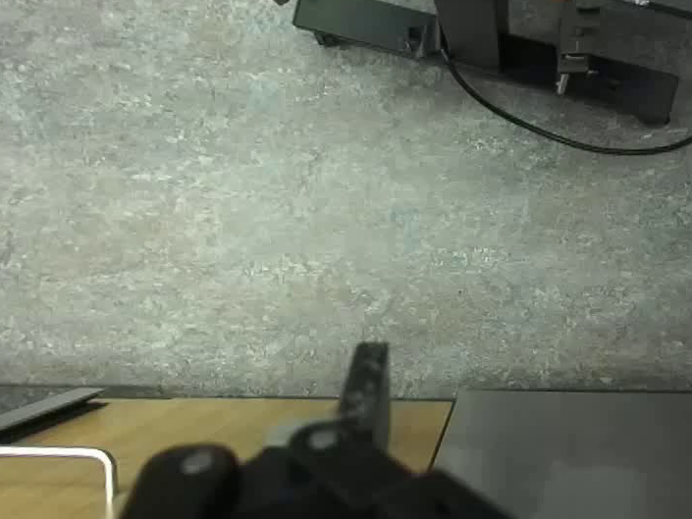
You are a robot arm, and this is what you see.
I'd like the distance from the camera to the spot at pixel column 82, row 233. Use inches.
Around 54.0in.
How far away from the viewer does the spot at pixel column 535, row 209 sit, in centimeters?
The spot at pixel column 535, row 209 sits about 117.8cm away.
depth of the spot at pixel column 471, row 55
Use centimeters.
I'd estimate 108.9cm.
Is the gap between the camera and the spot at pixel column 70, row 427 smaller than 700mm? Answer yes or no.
No.
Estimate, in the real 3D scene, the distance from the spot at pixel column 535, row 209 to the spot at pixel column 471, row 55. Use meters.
It comes to 0.274m.
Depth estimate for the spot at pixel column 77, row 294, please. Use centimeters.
Its depth is about 137.1cm.
